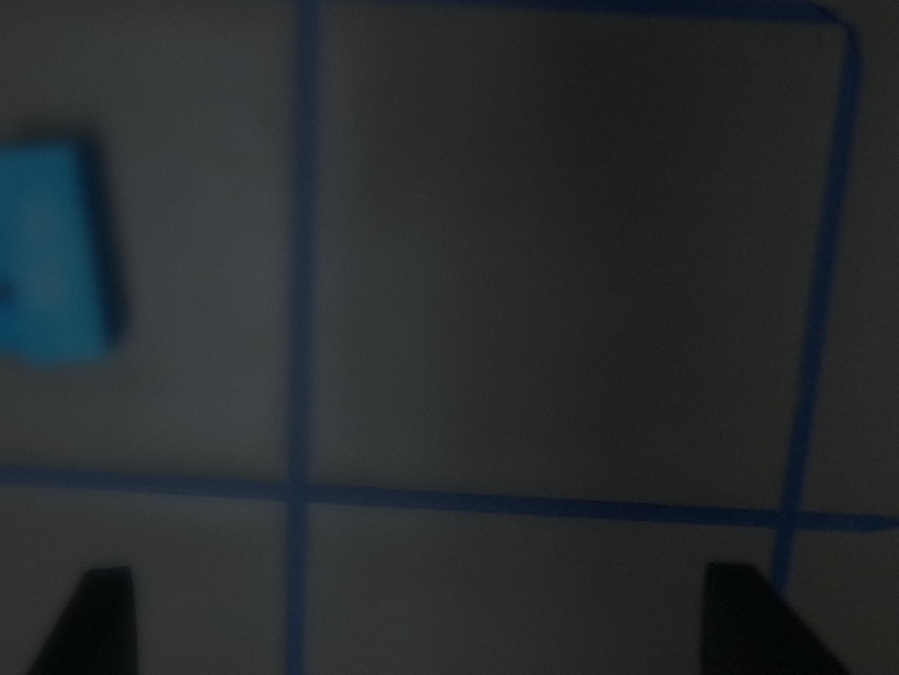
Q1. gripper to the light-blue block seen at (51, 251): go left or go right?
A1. left

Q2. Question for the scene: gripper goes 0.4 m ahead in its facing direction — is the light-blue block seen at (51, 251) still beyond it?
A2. no

